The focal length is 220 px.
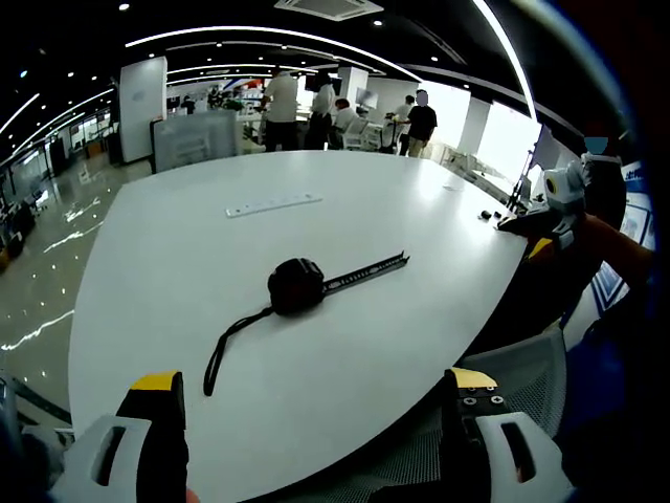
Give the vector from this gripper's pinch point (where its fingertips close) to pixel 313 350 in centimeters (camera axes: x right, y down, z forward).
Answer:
(-1.7, 6.5, 19.2)

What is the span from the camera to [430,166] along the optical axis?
1429mm

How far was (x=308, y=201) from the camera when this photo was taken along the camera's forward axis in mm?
645

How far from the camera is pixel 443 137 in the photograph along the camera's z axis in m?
4.005

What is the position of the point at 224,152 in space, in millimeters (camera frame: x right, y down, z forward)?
(-505, -581, 961)

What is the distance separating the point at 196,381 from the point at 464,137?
18.417 ft

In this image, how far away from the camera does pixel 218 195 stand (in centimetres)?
62.1

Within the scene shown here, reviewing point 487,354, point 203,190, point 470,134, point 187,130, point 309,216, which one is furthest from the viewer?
point 470,134

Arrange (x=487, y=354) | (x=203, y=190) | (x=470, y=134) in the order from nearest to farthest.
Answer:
(x=487, y=354) → (x=203, y=190) → (x=470, y=134)

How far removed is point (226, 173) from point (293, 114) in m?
2.792

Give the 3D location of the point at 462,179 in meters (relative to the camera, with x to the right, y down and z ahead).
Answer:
(1.065, -0.653, 1.362)

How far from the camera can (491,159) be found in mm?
3287

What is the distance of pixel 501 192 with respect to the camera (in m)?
2.028

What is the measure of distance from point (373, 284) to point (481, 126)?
17.348ft

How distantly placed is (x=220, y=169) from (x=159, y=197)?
0.301m

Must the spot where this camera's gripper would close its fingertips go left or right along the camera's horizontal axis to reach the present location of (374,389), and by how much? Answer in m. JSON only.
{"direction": "right", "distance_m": 0.068}

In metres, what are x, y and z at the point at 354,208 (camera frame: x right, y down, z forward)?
(0.096, -0.174, 0.654)

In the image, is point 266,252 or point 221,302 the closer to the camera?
point 221,302

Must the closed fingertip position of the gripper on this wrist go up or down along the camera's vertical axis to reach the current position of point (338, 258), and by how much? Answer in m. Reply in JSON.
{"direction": "up", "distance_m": 0.073}

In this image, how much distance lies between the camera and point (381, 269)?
449 millimetres

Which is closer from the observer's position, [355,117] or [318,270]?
[318,270]

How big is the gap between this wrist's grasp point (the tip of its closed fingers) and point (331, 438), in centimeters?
18.5

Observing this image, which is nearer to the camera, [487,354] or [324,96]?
[487,354]

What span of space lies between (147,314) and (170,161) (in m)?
0.910

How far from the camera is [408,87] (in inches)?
162.06

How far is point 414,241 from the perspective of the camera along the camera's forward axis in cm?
56.3

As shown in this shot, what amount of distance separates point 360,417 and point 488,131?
17.863 feet
